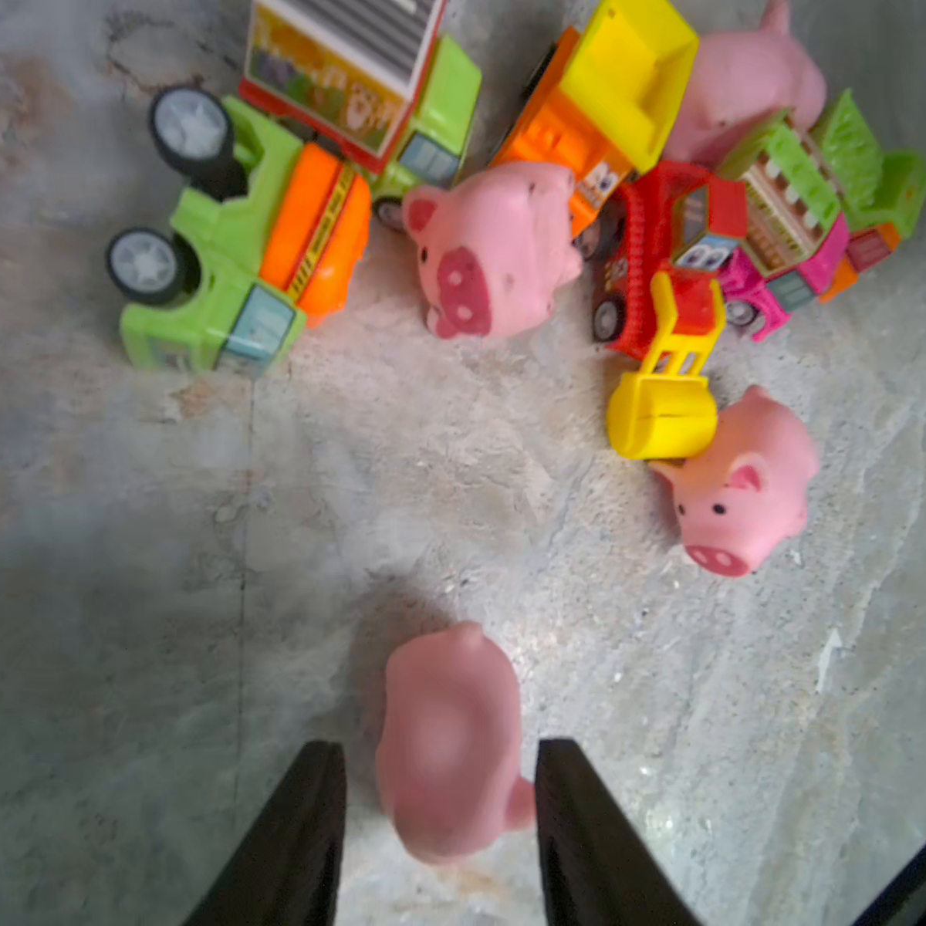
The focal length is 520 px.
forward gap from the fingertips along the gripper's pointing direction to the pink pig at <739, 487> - 5 cm
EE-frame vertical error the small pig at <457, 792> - down: 1 cm
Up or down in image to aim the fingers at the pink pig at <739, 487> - up
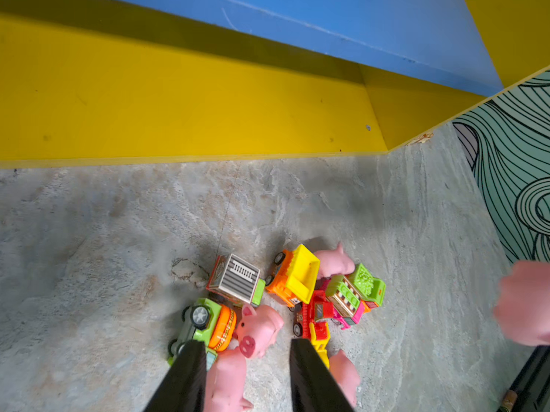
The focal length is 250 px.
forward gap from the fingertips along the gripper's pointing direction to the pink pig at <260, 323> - 7 cm
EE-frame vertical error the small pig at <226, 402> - down: 10 cm
